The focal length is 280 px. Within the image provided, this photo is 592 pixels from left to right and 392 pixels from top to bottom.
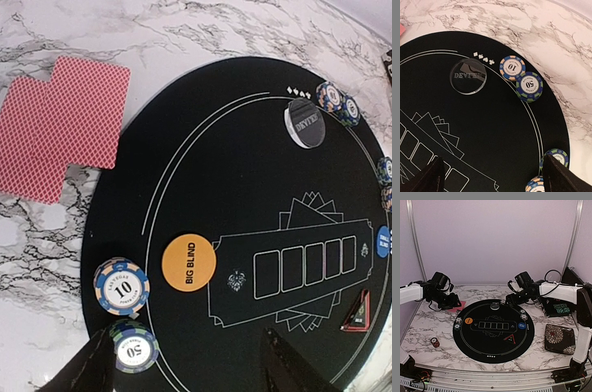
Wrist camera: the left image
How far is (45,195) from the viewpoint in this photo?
174mm

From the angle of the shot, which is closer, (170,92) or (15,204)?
(15,204)

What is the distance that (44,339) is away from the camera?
0.176 meters

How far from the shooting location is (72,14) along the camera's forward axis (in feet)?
0.675

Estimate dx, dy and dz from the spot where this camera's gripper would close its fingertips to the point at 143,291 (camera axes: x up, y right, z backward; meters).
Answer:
(-0.015, -0.035, -0.099)

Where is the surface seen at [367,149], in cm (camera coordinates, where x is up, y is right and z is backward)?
(7.2, 25.9, -35.9)

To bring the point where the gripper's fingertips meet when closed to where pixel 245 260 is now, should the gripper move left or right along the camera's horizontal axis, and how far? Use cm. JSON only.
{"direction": "right", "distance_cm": 5.0}

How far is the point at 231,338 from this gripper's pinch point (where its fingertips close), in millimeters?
173

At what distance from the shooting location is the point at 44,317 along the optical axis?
0.586 ft

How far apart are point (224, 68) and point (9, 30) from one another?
0.709 feet

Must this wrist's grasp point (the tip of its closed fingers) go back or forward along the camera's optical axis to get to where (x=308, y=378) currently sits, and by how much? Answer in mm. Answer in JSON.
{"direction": "back", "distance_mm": 34}

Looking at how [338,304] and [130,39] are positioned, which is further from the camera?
[338,304]

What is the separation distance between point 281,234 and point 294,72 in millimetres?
200

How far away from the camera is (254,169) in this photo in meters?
0.265

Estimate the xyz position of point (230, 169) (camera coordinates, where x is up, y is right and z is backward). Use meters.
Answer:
(0.025, 0.032, -0.254)

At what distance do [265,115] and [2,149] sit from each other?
24.8 centimetres

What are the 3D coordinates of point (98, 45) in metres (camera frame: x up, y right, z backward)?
(0.138, -0.087, -0.214)

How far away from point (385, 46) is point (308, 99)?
408 mm

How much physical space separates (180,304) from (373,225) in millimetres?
306

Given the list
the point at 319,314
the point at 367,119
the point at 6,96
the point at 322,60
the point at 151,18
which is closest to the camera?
the point at 6,96

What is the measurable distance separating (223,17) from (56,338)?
0.365 metres

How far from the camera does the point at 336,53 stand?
14.28 inches

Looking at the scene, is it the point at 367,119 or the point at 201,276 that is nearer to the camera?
the point at 201,276

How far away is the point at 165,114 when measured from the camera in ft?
0.762

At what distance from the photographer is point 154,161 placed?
225 mm

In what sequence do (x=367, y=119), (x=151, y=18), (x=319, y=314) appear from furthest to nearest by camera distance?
1. (x=367, y=119)
2. (x=319, y=314)
3. (x=151, y=18)

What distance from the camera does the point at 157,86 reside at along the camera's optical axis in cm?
23.4
